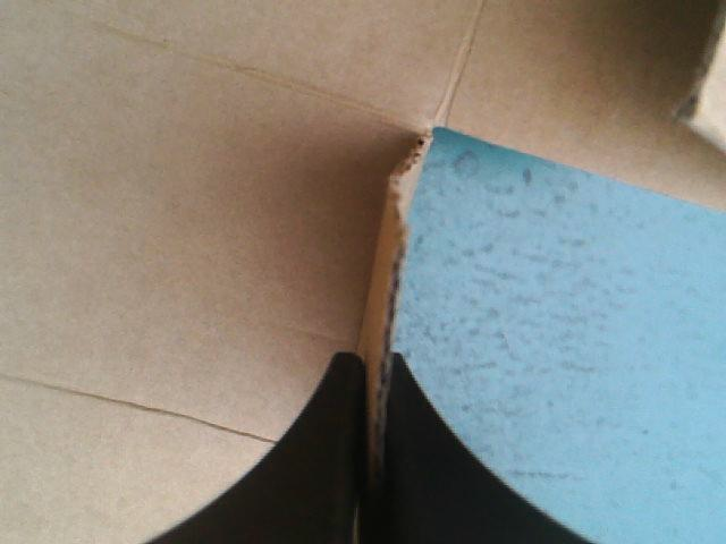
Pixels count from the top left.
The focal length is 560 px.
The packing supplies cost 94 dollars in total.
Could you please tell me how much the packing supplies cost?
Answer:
94 dollars
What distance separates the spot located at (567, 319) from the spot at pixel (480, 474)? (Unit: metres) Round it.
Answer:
distance from the spot located at (567, 319) to the spot at pixel (480, 474) is roughly 0.15 m
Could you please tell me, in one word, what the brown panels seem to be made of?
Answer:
Cardboard
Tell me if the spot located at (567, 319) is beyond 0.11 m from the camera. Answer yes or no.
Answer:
Yes
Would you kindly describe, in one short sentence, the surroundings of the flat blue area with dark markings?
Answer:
It is surrounded by plain brown creased cardboard panels.
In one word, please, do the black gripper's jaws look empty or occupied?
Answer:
Occupied
